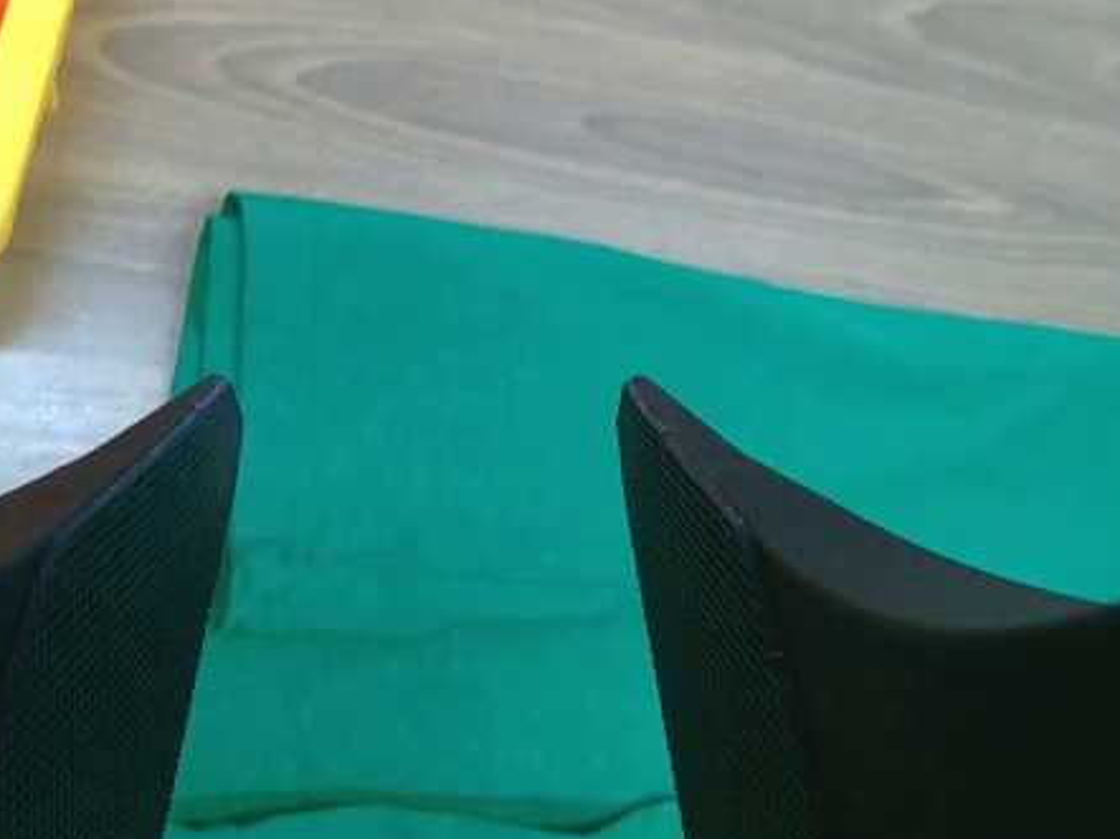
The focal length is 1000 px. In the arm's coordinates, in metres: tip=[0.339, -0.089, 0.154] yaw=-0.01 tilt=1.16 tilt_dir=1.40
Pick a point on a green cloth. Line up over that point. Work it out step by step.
Green cloth: pixel (426, 693)
Going straight down, the gripper lands at: (280, 463)
Offset right in the image: about 0.044 m
Offset up in the image: about -0.061 m
Image right, in the arm's axes = (cos(yaw), sin(yaw)) = (cos(-0.01), sin(-0.01)) = (1.000, -0.010)
Image up, in the arm's axes = (-sin(yaw), cos(yaw)) = (0.010, 1.000)
Move = offset right * image right + offset up * image up = 0.044 * (1.000, -0.010) + (-0.061) * (0.010, 1.000) = (0.043, -0.061) m
New position = tip + move = (0.339, -0.089) + (0.043, -0.061) = (0.382, -0.150) m
Distance to move = sqrt(0.043^2 + (-0.061)^2) = 0.075 m
Already lined up (within 0.02 m)? 0.075 >= 0.02, so no
